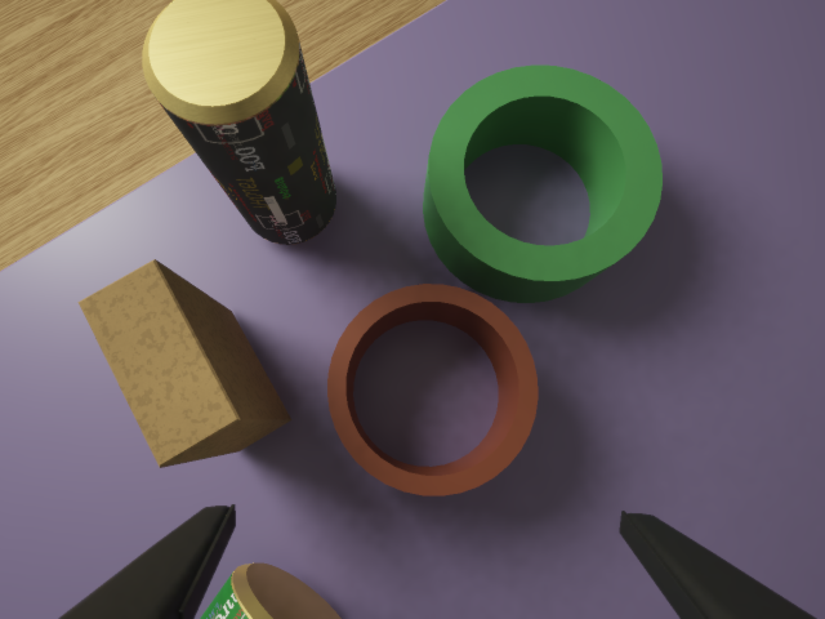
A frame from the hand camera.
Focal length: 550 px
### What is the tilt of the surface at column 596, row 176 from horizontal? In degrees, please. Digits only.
90

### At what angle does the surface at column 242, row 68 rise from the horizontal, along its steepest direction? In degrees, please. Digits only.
0

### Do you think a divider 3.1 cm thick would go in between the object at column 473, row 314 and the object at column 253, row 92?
yes

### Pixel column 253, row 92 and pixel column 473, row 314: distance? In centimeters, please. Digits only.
13.2

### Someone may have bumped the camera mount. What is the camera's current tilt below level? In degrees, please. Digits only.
78

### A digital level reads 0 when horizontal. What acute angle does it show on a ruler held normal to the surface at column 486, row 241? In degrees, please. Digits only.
90

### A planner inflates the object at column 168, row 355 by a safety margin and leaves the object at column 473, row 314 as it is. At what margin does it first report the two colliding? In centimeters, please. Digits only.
2.5

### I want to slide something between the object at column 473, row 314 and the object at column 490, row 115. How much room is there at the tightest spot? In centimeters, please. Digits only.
1.5

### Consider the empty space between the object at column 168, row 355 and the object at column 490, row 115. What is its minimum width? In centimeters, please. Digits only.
11.2

